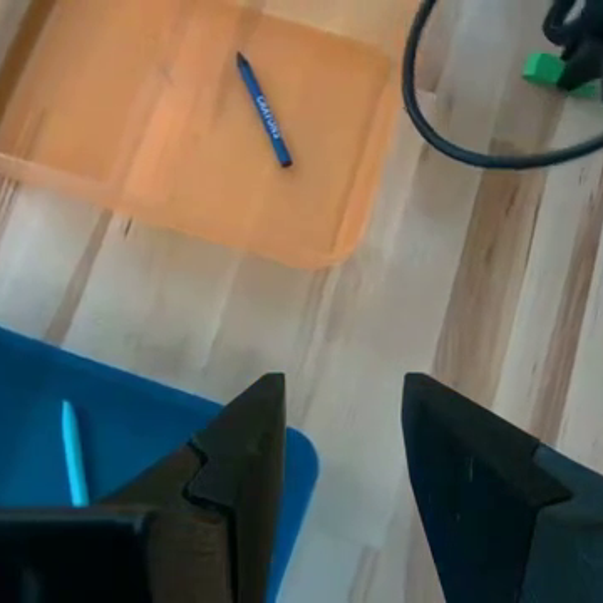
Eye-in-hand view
Prompt: Which of the light blue stick at column 71, row 427 or the dark blue pen at column 272, row 126 leaves more empty space between itself and the top of the image?
Response: the light blue stick

Prompt: Tap the light blue stick at column 71, row 427 on its side farthest from the dark blue pen at column 272, row 126. Does it scoot right or left as the camera sees it?
Response: right

Prompt: In the camera view, does sliding the green eraser at column 543, row 67 toward the dark blue pen at column 272, row 126 mean moving it left or right?
Response: left

Prompt: Would a line sliding down from the top of the photo reach the green eraser at column 543, row 67 before the light blue stick at column 71, row 427?
Response: yes

Prompt: If we keep only the pixel columns to the left of the green eraser at column 543, row 67's center, is the light blue stick at column 71, row 427's center kept?
Response: yes

